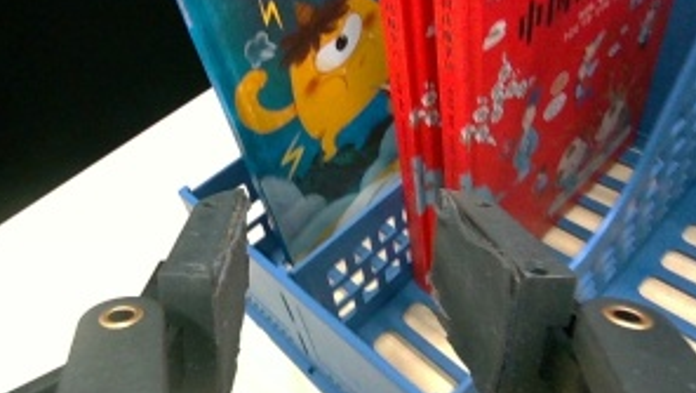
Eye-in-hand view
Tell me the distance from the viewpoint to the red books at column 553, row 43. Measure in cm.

21.7cm.

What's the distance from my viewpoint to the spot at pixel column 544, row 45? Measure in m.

0.212m.

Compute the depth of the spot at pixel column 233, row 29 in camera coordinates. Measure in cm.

22.2cm.

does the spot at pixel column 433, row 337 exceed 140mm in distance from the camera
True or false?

True.

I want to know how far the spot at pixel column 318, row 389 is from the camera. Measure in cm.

27.4cm.

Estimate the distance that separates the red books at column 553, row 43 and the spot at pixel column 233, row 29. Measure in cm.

13.5cm.

